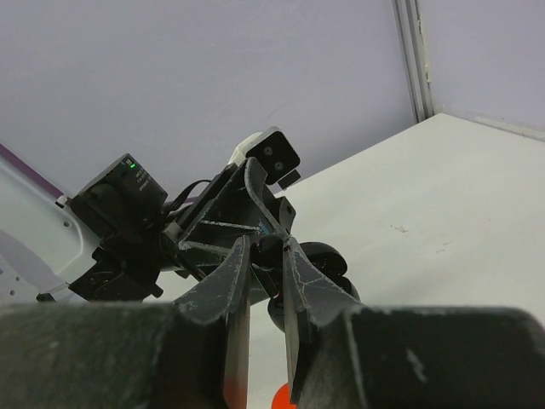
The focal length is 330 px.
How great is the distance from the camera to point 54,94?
58.1 centimetres

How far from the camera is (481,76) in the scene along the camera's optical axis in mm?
562

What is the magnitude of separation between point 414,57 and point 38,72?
702 millimetres

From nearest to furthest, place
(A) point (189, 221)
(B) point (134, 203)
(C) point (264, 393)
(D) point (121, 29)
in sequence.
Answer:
(A) point (189, 221) < (B) point (134, 203) < (C) point (264, 393) < (D) point (121, 29)

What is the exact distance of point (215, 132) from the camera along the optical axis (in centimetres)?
67.4

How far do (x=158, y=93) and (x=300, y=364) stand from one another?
0.642 m

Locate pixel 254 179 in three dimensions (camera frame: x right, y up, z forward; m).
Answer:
(-0.014, 0.020, 0.256)

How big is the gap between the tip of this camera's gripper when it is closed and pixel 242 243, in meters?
0.020

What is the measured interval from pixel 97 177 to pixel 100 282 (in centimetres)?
10.0

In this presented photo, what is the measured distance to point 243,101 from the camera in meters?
0.660

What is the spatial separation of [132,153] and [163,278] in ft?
0.831

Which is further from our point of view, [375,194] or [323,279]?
[375,194]

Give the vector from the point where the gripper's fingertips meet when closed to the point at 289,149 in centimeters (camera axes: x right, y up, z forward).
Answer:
(1.7, 6.9, 16.0)

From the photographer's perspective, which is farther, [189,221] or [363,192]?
[363,192]

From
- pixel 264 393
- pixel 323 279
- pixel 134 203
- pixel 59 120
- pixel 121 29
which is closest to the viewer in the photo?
pixel 323 279

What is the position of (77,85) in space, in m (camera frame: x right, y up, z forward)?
(-0.344, 0.212, 0.582)

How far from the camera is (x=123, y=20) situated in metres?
0.554

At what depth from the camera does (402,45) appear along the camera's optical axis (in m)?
0.675

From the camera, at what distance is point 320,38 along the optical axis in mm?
637

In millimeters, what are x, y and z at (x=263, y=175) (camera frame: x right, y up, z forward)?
(-7, 24, 274)

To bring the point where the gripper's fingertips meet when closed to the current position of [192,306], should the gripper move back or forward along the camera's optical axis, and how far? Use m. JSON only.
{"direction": "back", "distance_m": 0.076}

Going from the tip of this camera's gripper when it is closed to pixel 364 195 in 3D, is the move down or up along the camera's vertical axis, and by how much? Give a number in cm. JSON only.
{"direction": "up", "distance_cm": 3.4}

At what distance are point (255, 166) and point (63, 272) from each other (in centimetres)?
20.4

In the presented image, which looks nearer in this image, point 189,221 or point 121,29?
point 189,221

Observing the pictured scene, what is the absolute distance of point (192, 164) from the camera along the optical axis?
0.694m

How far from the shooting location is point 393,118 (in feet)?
2.460

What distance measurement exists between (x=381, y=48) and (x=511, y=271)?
0.503 metres
